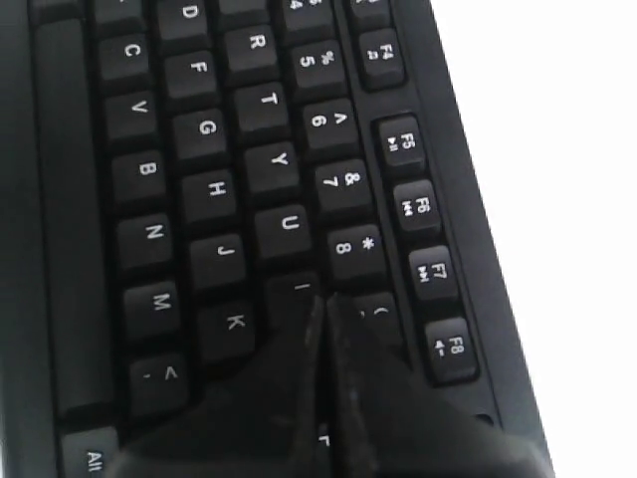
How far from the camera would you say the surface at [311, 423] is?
Approximately 63 mm

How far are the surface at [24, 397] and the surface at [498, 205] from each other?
Approximately 151 mm

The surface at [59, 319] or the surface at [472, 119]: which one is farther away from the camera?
The surface at [472, 119]

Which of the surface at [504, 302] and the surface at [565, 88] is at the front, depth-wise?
The surface at [504, 302]

